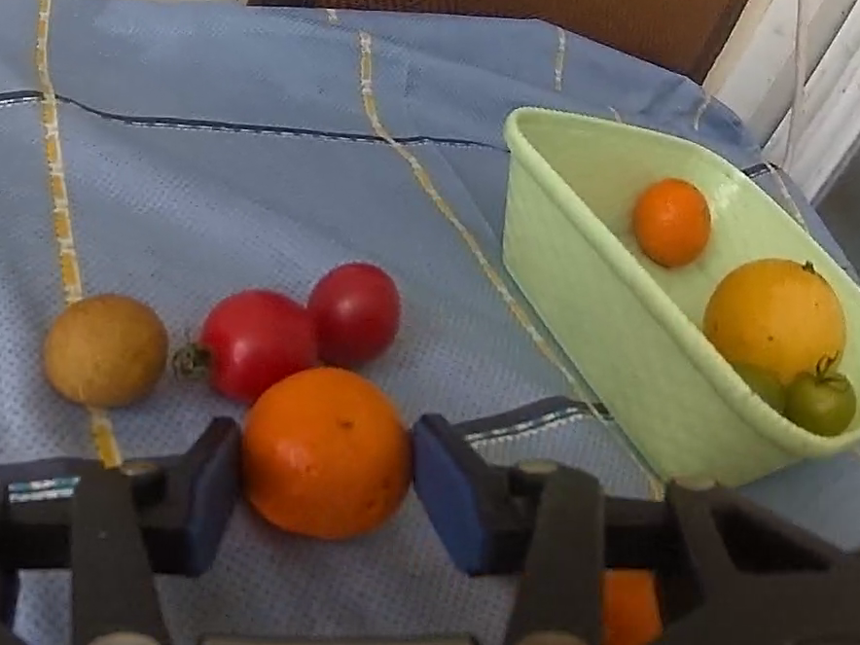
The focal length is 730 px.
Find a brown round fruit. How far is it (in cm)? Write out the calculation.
Pixel: (104, 348)
Edges: (105, 294), (105, 410)
Span in the image = 410 - 294 = 116 px
True span ~ 2.7 cm
Depth = focal length * true span / span in the image = 730 * 2.7 / 116 = 17.0 cm
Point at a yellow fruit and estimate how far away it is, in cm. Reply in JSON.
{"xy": [776, 321], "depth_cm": 23.6}
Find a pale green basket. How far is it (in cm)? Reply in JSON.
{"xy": [571, 268], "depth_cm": 23.3}
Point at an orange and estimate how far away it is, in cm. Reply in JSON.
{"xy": [328, 454], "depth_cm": 13.8}
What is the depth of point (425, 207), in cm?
29.4
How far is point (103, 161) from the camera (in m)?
0.242
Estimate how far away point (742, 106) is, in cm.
54.9
